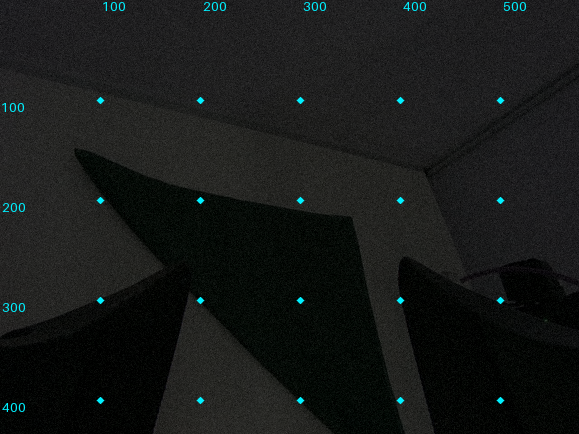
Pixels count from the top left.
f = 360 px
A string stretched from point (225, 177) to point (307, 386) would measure 34.1cm.
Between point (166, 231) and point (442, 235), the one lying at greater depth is point (442, 235).
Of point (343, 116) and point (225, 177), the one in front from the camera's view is point (225, 177).
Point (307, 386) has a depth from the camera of 48.7cm.
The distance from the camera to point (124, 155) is 50.5cm.
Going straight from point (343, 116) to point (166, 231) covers 44.1cm.
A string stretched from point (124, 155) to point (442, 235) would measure 71.6cm.
